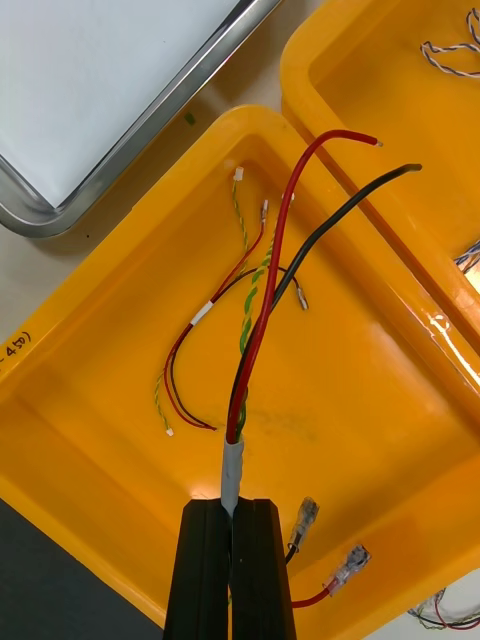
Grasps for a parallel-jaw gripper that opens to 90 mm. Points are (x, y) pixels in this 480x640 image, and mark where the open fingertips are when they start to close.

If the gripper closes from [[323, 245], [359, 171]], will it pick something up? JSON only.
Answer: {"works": false, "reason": "slips"}

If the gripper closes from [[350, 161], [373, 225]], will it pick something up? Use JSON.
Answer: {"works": true}

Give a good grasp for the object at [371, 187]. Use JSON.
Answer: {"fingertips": [[324, 190], [355, 228]]}

